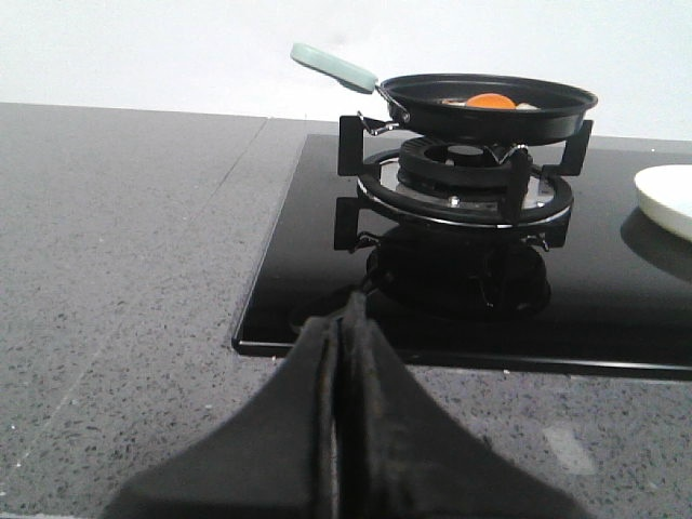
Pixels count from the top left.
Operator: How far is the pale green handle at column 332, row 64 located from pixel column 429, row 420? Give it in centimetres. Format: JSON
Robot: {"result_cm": 31.3}
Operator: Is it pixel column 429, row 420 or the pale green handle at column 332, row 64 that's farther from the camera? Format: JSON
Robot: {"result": "pale green handle at column 332, row 64"}
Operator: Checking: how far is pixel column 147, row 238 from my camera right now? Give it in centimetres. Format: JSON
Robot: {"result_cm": 35.7}
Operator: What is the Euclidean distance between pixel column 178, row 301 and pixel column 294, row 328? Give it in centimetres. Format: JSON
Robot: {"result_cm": 7.0}
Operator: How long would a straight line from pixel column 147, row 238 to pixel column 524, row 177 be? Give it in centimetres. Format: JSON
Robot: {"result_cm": 26.0}
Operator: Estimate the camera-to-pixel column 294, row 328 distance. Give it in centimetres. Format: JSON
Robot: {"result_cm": 26.4}
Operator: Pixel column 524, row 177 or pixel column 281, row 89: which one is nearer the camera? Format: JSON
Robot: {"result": "pixel column 524, row 177"}
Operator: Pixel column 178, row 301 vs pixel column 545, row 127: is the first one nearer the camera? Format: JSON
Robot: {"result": true}
